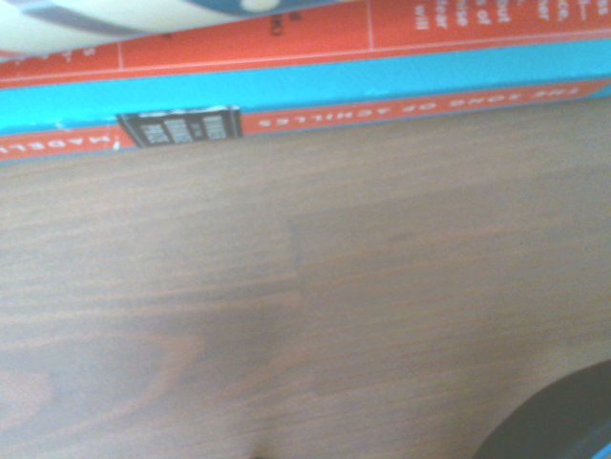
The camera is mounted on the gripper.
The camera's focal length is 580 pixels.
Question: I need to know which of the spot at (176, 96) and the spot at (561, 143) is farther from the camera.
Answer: spot at (561, 143)

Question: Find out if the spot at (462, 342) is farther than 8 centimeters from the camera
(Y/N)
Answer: Y

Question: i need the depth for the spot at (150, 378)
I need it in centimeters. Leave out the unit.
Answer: 15.6

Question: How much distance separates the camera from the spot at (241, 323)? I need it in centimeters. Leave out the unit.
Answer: 15.7

